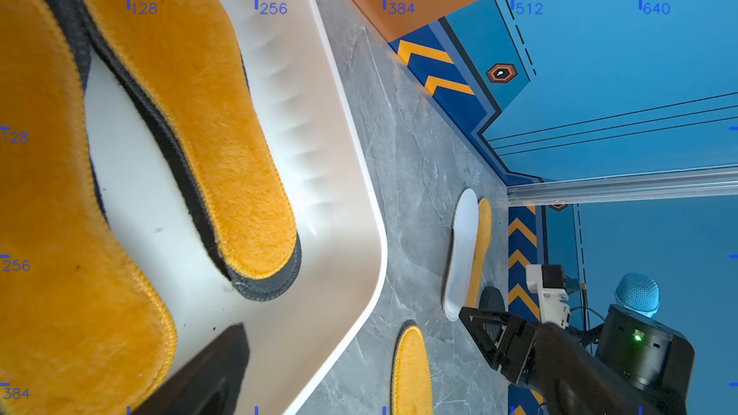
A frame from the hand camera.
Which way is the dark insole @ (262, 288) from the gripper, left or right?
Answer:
Easy: left.
